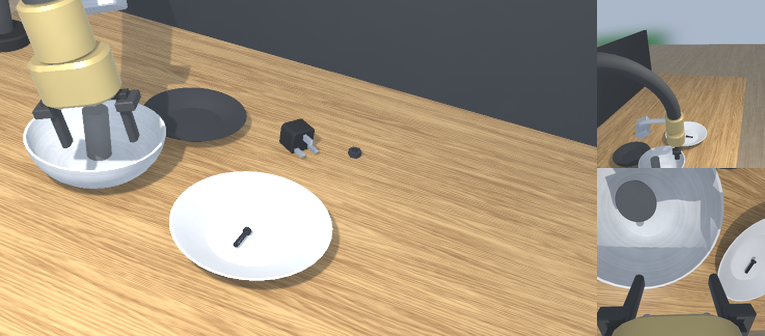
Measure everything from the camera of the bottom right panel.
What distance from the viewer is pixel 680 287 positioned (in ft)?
0.816

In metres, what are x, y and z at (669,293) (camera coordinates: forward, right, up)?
(0.249, -0.021, -0.077)

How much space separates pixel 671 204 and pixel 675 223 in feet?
0.085

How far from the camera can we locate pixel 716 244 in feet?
0.739

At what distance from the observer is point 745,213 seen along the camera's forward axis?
0.213 meters

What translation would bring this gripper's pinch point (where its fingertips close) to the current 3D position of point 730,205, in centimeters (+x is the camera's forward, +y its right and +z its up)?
(6.2, 7.7, 9.8)

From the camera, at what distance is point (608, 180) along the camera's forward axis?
0.458 ft

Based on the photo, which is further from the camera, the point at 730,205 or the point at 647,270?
the point at 730,205

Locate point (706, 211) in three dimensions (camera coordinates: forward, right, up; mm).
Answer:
(160, 31, 48)

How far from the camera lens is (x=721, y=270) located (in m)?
0.228

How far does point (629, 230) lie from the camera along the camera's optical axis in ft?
0.574

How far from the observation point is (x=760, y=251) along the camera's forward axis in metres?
0.255

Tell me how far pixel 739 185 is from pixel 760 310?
0.332 meters

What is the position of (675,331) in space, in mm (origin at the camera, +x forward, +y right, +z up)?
(63, -3, -37)

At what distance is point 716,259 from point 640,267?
5.21 inches

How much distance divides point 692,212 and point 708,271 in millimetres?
121

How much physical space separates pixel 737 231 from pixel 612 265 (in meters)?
0.192

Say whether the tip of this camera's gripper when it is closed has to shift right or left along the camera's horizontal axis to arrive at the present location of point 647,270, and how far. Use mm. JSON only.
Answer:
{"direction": "left", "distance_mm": 40}

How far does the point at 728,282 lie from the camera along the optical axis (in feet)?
0.845

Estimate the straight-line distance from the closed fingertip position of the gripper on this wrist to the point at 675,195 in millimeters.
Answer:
103

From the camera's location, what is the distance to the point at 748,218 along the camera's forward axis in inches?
8.60

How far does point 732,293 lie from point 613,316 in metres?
0.233

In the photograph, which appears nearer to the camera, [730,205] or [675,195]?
[675,195]
